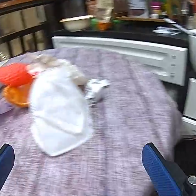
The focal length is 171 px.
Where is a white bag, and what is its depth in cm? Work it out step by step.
Position in the image: (59, 112)
Edge pixels: (38, 76), (74, 148)
Size in the image = √((74 - 38)² + (148 - 76)²) = 80 px
True size ≈ 11.1 cm
Distance from the camera = focal length × true size / size in the image = 171 × 11.1 / 80 = 23.7 cm
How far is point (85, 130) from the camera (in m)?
0.243
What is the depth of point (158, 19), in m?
0.677
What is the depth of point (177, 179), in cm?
7.0
